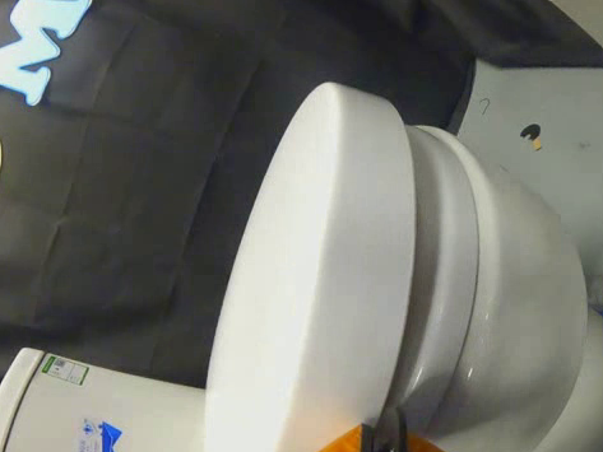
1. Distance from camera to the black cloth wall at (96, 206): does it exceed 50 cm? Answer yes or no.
yes
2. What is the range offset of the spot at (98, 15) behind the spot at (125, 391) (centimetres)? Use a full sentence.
Subtracting the depth of the spot at (125, 391) from that of the spot at (98, 15) gives 42.1 cm.
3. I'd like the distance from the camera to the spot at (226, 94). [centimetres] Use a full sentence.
From the lens, the spot at (226, 94) is about 103.5 cm away.
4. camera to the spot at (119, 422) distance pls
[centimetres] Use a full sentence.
The spot at (119, 422) is at a depth of 43.9 cm.
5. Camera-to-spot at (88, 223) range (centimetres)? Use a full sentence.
The distance between the camera and the spot at (88, 223) comes out to 103.4 cm.
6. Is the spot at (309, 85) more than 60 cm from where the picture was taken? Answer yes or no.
yes
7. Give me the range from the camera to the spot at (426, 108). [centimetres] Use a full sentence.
In this image, the depth of the spot at (426, 108) is roughly 112.5 cm.
